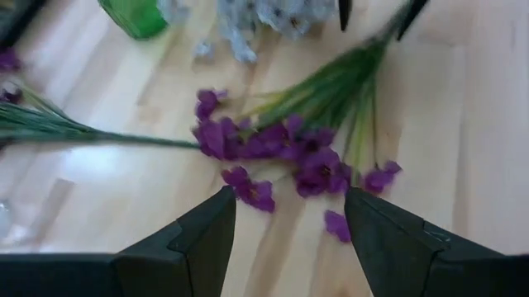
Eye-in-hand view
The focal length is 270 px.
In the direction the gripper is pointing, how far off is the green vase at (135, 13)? 9.1 in
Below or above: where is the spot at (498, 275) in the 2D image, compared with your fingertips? below
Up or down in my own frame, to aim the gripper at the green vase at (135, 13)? up
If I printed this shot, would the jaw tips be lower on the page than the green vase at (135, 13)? yes
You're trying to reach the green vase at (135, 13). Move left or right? left
